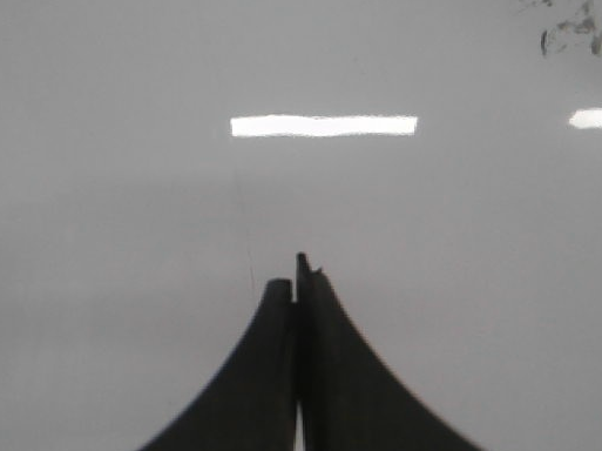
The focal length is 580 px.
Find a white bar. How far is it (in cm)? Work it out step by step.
Pixel: (261, 126)
Edge pixels: (231, 126), (416, 126)
Apparent size = 416 - 231 = 185 px
Real size: about 10.9 cm
Distance = focal length * real size / apparent size = 580 * 10.9 / 185 = 34.2 cm
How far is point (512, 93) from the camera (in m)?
0.345
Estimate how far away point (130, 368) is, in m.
0.340
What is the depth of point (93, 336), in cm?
34.0
